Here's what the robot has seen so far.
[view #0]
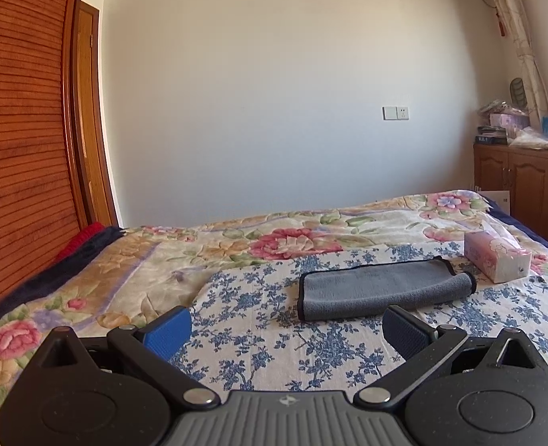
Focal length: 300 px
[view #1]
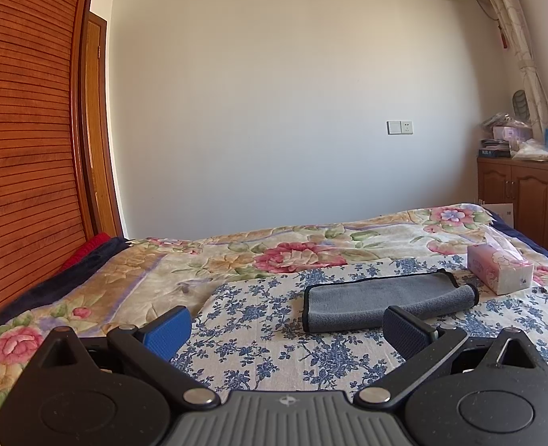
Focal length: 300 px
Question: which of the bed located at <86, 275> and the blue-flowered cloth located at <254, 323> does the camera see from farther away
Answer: The bed.

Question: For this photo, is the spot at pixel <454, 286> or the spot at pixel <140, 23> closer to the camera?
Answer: The spot at pixel <454, 286>.

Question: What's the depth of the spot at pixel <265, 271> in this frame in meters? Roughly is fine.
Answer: 0.7 m.

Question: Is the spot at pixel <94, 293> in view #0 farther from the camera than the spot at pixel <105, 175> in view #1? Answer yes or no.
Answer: No.

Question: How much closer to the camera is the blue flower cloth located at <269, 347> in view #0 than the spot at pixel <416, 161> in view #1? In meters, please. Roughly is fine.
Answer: 1.2 m.

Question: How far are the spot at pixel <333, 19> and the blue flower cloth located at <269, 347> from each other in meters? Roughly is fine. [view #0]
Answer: 1.7 m.

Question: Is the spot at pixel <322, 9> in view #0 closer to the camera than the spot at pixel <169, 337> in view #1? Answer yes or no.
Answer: No.

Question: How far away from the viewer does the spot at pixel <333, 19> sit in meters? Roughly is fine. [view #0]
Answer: 1.4 m.

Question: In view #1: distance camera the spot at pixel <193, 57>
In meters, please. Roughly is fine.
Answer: 1.5 m.

